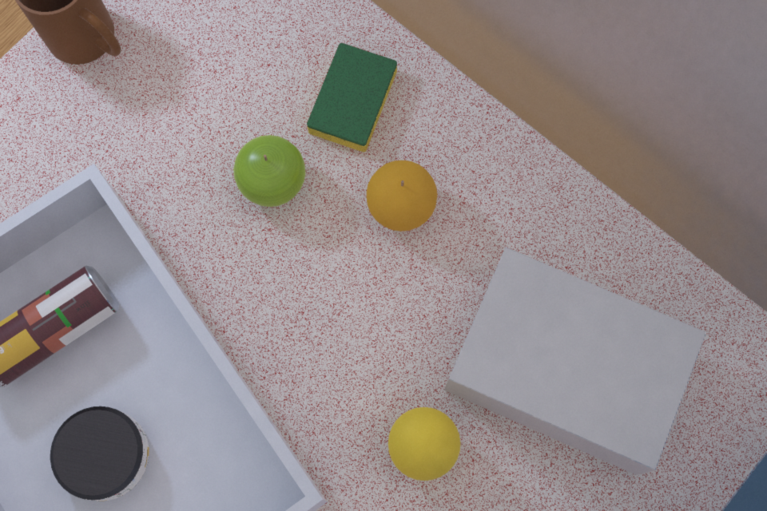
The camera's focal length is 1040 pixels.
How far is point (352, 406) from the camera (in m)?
0.997
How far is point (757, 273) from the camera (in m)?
1.080
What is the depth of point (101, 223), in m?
1.041
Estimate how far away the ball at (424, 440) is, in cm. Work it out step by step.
Physical size ≈ 6.5 cm
Edges: (424, 407), (424, 480)
Size in the image = 480 - 407 = 73 px
Distance from the camera = focal length * physical size / size in the image = 1040 * 6.5 / 73 = 92.6 cm
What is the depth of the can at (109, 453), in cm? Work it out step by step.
Physical size ≈ 8.8 cm
Edges: (50, 453), (149, 453)
Size in the image = 149 - 50 = 99 px
Distance from the camera = focal length * physical size / size in the image = 1040 * 8.8 / 99 = 92.4 cm
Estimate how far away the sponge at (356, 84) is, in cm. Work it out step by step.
Physical size ≈ 10.1 cm
Edges: (334, 141), (369, 52)
Size in the image = sqrt((369 - 334)^2 + (141 - 52)^2) = 96 px
Distance from the camera = focal length * physical size / size in the image = 1040 * 10.1 / 96 = 109.4 cm
